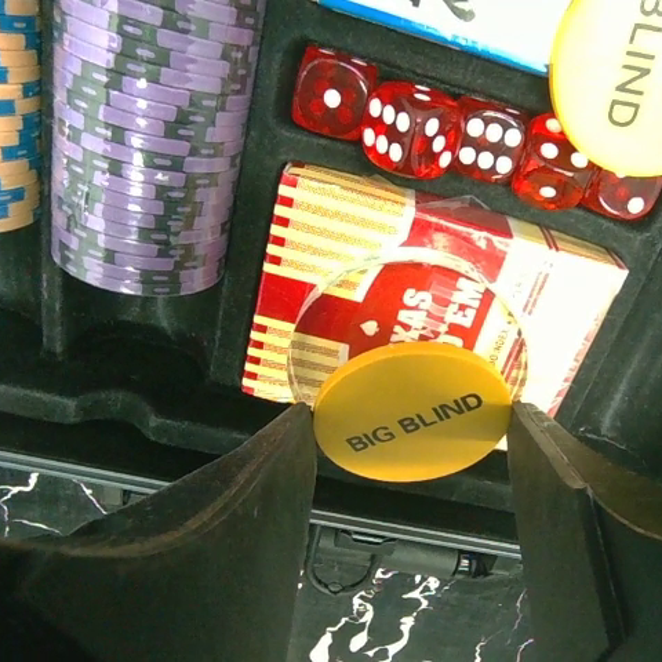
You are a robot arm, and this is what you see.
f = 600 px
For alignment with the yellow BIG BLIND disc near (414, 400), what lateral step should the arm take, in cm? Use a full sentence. Measured sideways from the fingers, the position of the yellow BIG BLIND disc near (414, 400) is 0.6 cm to the right.
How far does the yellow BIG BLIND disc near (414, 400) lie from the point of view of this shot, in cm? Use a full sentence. The distance from the camera to the yellow BIG BLIND disc near (414, 400) is 13.9 cm.
